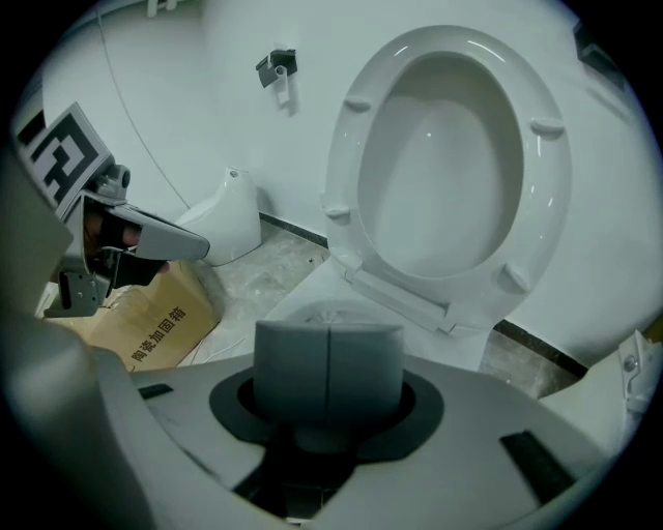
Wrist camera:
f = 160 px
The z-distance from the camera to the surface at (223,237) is 90.5 cm.
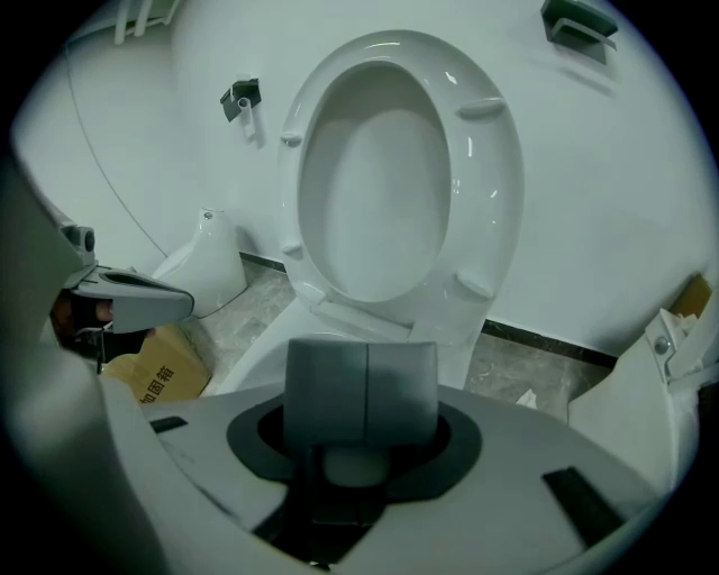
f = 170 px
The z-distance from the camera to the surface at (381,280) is 27.4 cm.
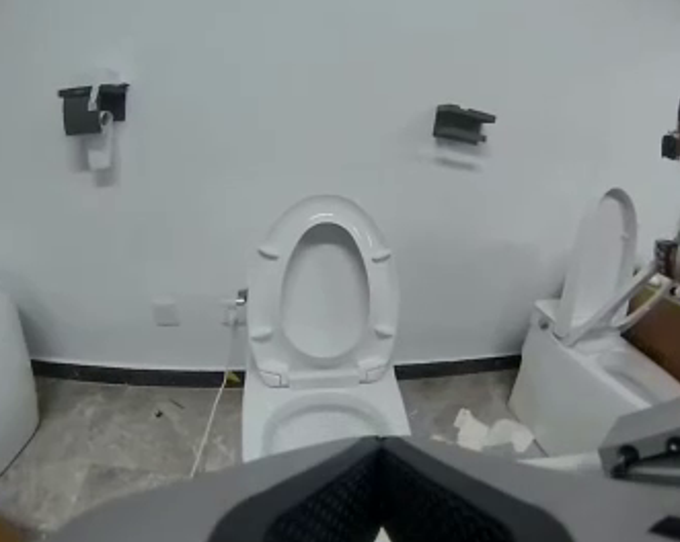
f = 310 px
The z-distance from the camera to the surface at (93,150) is 75.9 cm.
